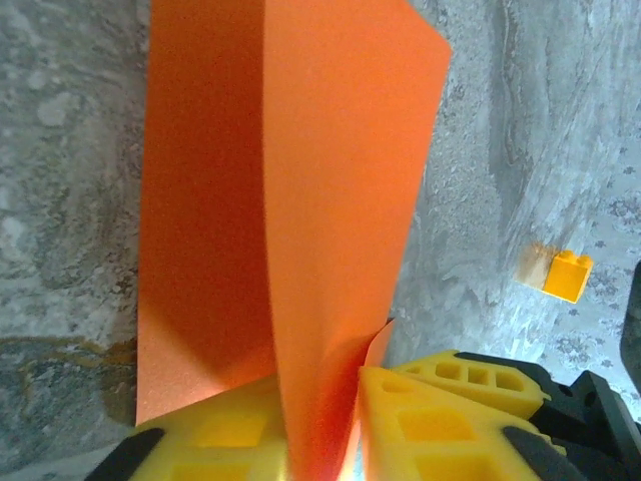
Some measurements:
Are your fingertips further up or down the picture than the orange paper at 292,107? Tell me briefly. The fingertips are further down in the picture.
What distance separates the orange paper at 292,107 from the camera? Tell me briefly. 3.1 inches, roughly.
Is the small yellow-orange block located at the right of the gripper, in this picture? yes
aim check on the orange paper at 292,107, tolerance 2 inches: no
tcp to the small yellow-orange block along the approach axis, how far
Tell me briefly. Looks like 10.6 inches.
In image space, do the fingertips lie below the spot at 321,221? Yes.
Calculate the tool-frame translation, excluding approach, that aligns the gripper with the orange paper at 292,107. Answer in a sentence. Move the gripper 0.3 inches to the left and 2.4 inches up.
